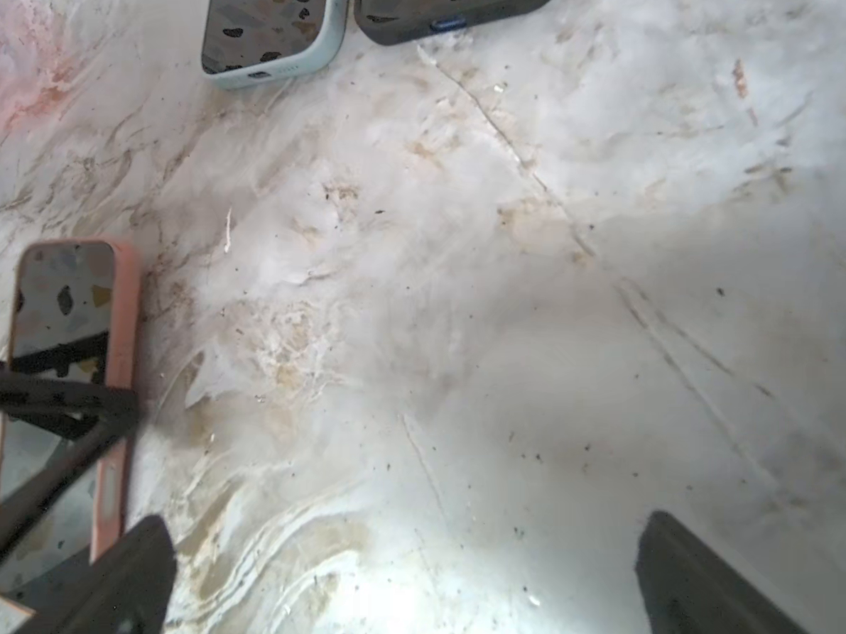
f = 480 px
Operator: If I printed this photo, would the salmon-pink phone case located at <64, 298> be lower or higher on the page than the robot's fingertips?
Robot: higher
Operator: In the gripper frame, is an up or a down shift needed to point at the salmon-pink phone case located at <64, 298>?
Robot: down
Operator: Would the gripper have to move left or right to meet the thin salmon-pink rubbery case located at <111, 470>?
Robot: left
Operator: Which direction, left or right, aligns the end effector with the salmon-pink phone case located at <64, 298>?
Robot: left
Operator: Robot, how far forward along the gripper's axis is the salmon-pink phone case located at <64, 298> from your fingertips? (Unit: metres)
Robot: 0.125
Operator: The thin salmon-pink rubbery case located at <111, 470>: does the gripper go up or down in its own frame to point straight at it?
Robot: down
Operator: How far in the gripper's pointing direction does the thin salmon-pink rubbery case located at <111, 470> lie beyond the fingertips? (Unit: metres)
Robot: 0.079
